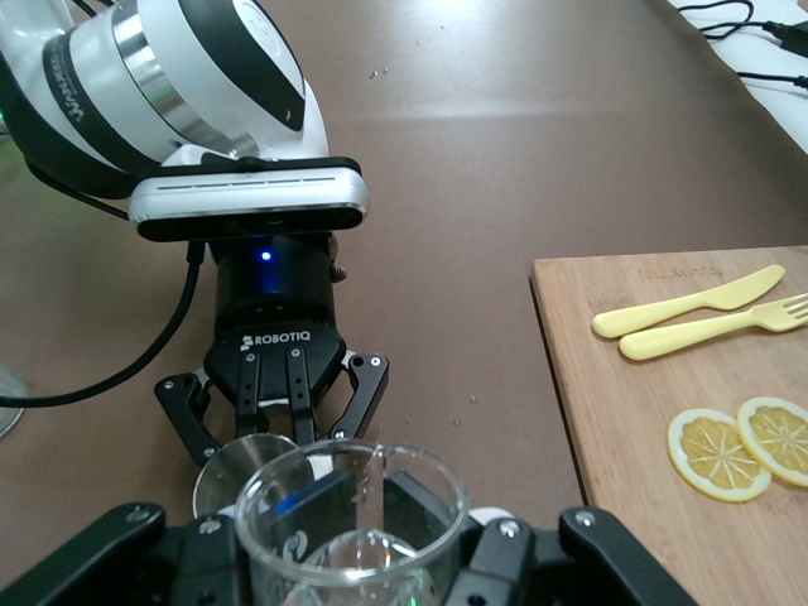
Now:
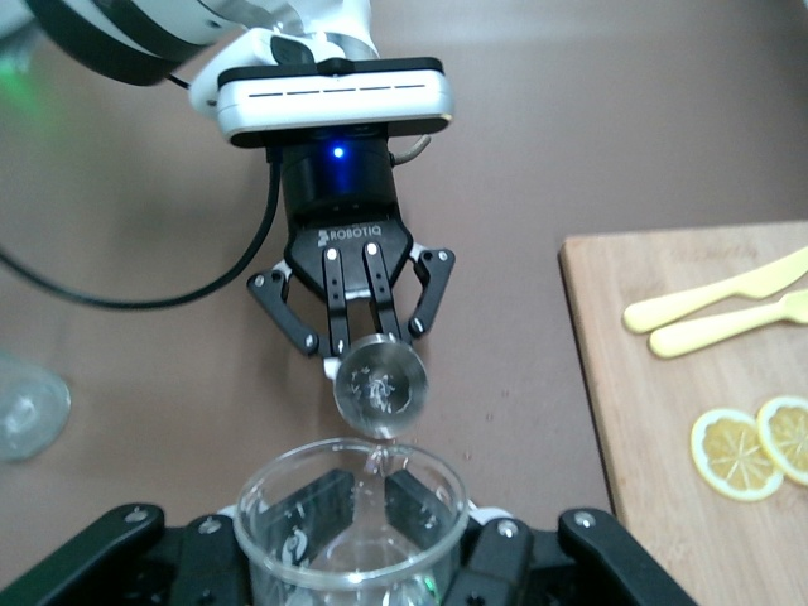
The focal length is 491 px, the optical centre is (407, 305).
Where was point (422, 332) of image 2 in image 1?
moved
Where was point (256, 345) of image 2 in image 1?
hidden
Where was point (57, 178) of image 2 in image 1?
[65, 216]
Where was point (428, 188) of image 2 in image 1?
[407, 225]
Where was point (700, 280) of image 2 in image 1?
[668, 294]
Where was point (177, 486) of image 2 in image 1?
[119, 487]
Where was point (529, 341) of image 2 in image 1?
[500, 353]
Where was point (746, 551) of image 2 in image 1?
[738, 555]
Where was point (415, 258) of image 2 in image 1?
moved
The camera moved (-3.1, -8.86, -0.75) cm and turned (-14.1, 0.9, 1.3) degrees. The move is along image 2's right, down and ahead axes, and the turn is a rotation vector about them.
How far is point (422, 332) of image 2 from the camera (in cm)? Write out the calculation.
Same point in image 1: it moved, so can't triangulate
Depth by eye ≈ 25.6 cm
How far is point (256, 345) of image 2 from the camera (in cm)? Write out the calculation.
Same point in image 1: hidden, so can't triangulate
Depth by eye ≈ 40.6 cm
